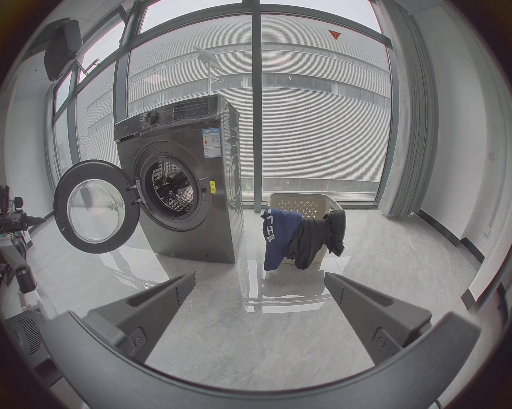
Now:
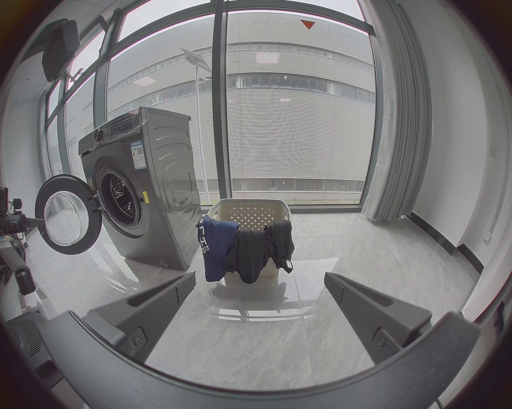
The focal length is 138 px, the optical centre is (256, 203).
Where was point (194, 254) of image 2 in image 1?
[239, 247]
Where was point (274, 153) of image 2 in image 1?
[304, 153]
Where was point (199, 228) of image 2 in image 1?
[267, 217]
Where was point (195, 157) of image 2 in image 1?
hidden
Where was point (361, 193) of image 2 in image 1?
[375, 192]
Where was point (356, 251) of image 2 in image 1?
[379, 241]
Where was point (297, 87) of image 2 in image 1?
[326, 93]
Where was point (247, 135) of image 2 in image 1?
[280, 135]
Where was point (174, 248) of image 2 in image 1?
[231, 240]
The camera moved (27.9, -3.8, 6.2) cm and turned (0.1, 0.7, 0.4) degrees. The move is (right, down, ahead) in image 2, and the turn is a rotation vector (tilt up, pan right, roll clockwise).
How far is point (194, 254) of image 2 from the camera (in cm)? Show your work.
Same point in image 1: (239, 247)
Lens distortion: too large to triangulate
Depth ≈ 81.4 cm
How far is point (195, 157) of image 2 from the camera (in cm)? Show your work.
Same point in image 1: hidden, so can't triangulate
Depth ≈ 115.9 cm
